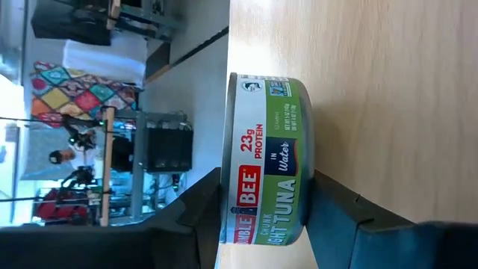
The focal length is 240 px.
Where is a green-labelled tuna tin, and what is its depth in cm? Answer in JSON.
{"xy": [267, 153], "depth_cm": 8.6}
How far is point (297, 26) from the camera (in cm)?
15.3
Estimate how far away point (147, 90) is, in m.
4.640
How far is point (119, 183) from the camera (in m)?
3.104
